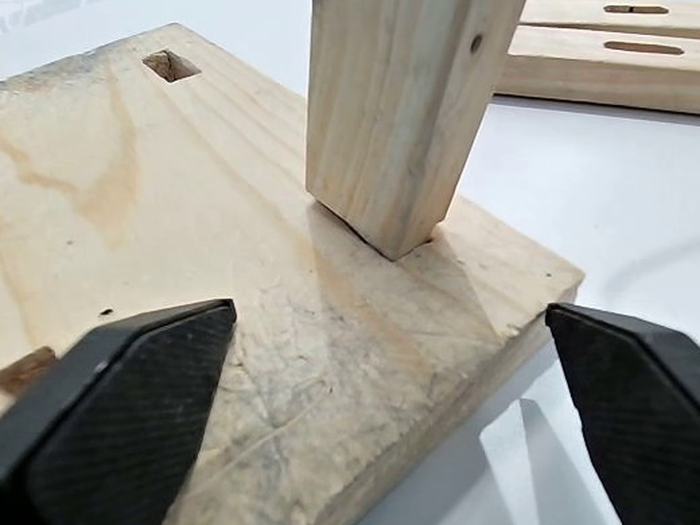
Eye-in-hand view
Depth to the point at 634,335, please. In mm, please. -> The camera is 63 millimeters from the point at 634,335.
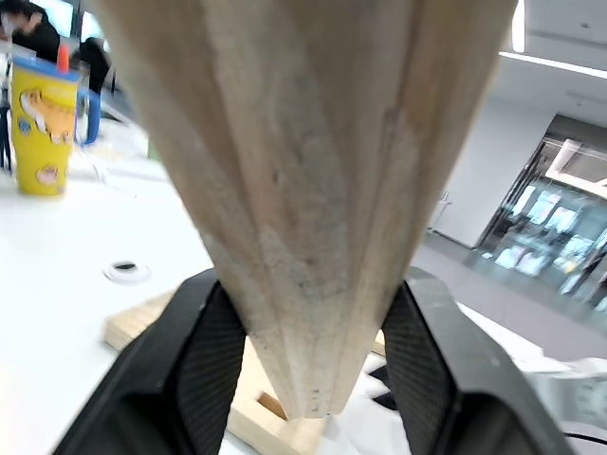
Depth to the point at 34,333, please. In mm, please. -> The camera is 276 millimeters from the point at 34,333.
